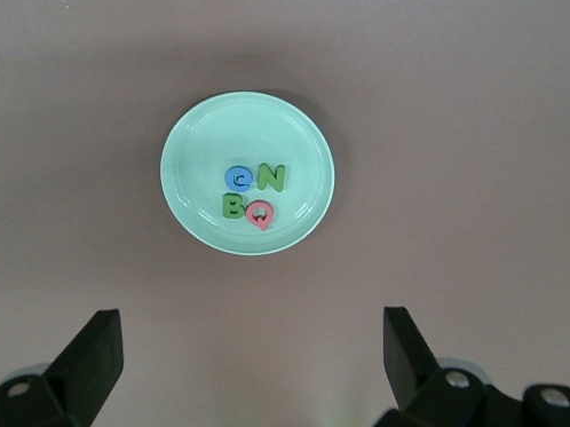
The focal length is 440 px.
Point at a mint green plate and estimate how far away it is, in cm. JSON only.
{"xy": [242, 128], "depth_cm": 51.0}
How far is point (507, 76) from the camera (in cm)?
48.0
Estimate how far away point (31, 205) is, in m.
0.557
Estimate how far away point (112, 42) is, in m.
0.490
